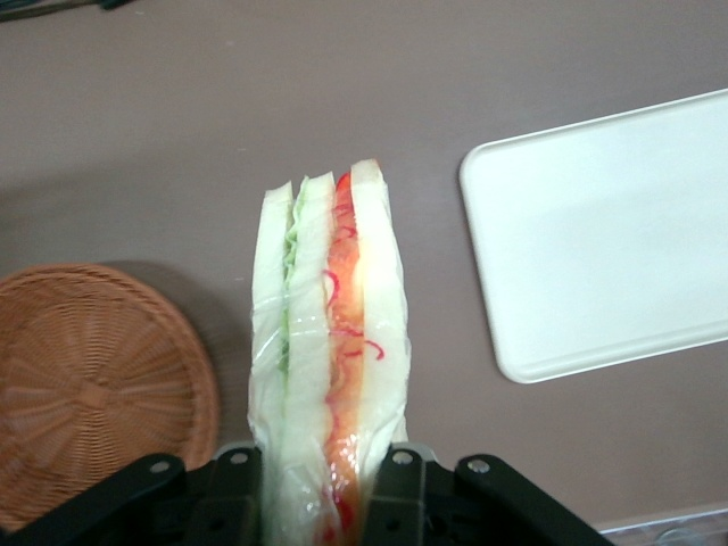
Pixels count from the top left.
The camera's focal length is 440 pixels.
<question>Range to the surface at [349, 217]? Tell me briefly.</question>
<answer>The surface at [349, 217] sits 16.5 cm from the camera.</answer>
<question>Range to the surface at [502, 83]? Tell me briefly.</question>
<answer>The surface at [502, 83] sits 47.0 cm from the camera.</answer>
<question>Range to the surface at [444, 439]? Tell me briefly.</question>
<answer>The surface at [444, 439] sits 50.0 cm from the camera.</answer>
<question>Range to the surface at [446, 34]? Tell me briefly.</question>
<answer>The surface at [446, 34] sits 46.7 cm from the camera.</answer>
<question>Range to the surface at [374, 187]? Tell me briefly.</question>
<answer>The surface at [374, 187] sits 17.3 cm from the camera.</answer>
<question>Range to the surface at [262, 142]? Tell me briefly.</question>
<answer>The surface at [262, 142] sits 47.7 cm from the camera.</answer>
